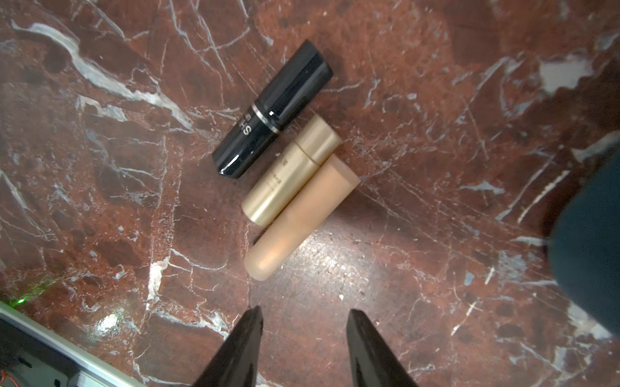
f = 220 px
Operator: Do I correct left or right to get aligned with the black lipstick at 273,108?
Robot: left
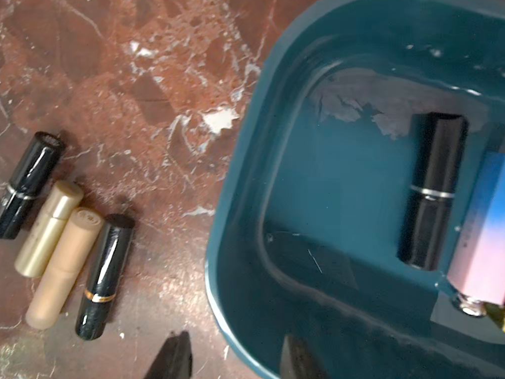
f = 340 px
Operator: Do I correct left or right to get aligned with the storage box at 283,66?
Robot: right
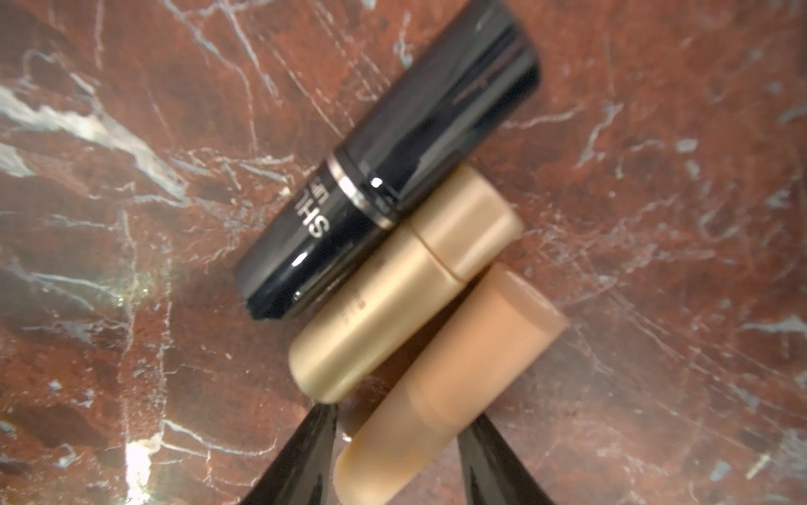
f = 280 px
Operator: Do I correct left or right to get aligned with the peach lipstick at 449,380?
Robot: right
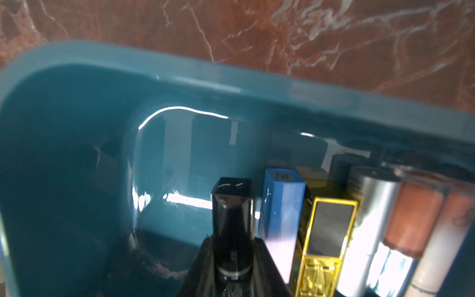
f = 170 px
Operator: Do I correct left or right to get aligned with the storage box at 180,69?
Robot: left
